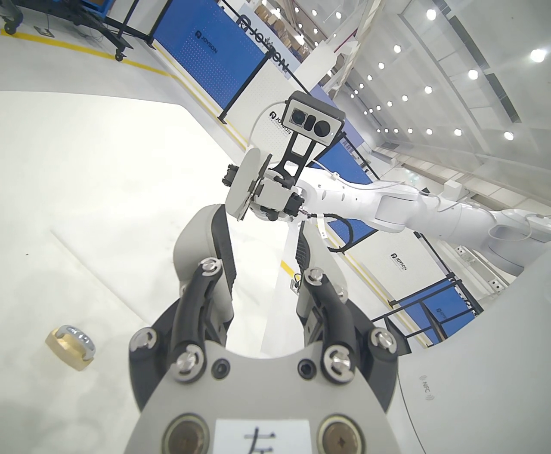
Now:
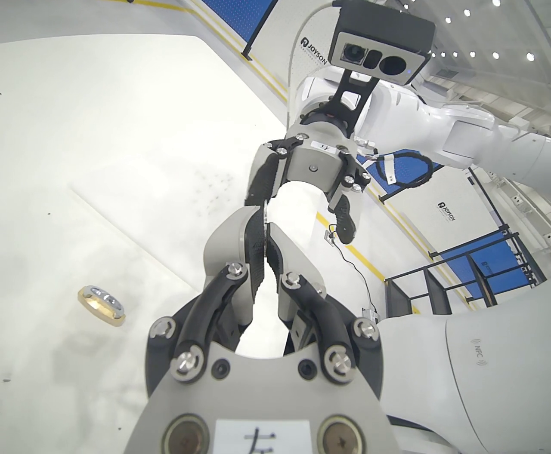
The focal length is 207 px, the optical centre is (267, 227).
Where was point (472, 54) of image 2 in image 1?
[409, 130]
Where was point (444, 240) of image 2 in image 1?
[399, 289]
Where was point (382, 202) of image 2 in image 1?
[342, 252]
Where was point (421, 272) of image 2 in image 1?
[382, 320]
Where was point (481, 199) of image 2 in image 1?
[427, 250]
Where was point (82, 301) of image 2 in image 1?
[51, 342]
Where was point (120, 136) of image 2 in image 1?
[104, 187]
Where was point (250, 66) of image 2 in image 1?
[225, 128]
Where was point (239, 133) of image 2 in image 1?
[212, 189]
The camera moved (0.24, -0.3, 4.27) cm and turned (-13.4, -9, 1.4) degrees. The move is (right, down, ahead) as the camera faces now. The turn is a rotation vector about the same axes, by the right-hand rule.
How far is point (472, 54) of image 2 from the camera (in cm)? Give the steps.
Match in image 1: (409, 130)
Lens distortion: too large to triangulate
Estimated depth ≈ 339.3 cm
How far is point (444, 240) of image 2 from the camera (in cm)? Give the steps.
Match in image 1: (399, 289)
Lens distortion: too large to triangulate
Estimated depth ≈ 314.8 cm
